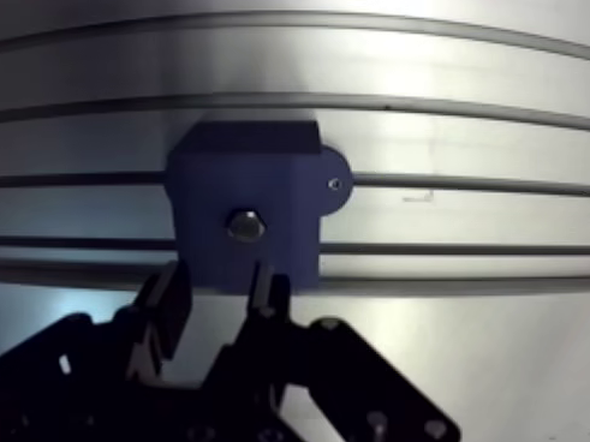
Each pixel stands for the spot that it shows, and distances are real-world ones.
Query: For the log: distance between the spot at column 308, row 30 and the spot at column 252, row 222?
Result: The distance is about 4.7 inches.
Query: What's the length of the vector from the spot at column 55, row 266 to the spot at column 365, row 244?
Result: Somewhere around 9.3 inches.
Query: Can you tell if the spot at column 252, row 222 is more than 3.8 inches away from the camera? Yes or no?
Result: Yes.
